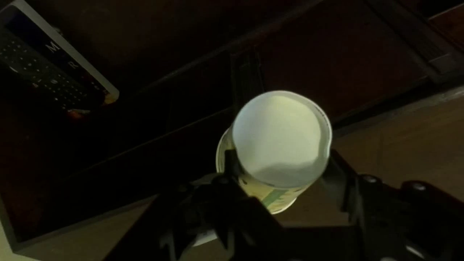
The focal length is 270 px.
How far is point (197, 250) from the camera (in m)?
0.418
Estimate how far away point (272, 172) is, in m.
0.143
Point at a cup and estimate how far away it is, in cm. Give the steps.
Position in the image: (277, 135)
Opposite edges: (237, 115), (318, 177)
Size in pixels = sqrt((318 - 237)^2 + (177 - 115)^2) = 102 px
True size ≈ 5.8 cm
Distance = focal length * true size / size in pixels = 270 * 5.8 / 102 = 15.4 cm
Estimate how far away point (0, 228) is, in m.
0.440
